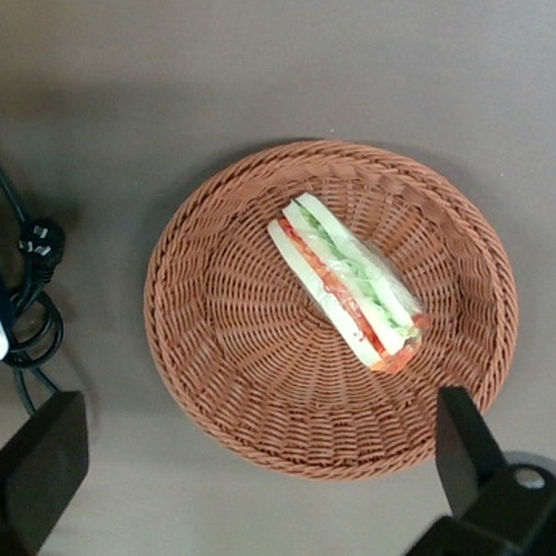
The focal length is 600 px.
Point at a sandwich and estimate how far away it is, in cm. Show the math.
Position in the image: (346, 278)
Edge pixels: (319, 306), (380, 256)
Size in pixels = √((380 − 319)² + (306 − 256)²) = 79 px
Actual size ≈ 5.6 cm
Depth = focal length × actual size / size in pixels = 600 × 5.6 / 79 = 42.5 cm
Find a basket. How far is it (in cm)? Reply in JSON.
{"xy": [213, 329], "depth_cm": 52.3}
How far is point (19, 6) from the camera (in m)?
0.47
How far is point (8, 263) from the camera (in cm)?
52.6
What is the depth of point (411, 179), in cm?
43.2
